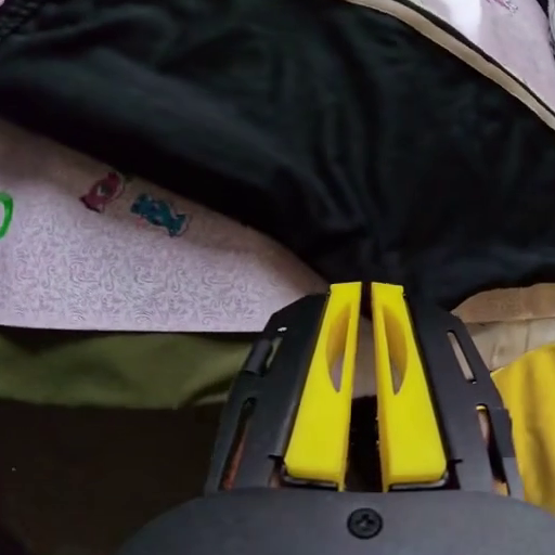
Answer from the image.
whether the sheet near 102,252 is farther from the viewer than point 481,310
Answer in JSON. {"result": false}
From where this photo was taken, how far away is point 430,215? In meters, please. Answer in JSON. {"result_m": 0.25}
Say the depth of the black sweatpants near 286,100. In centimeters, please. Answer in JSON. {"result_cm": 24}
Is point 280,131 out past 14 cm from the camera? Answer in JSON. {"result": true}
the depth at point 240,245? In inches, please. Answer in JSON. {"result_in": 10}
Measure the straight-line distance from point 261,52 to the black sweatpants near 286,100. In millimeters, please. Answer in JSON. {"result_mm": 60}
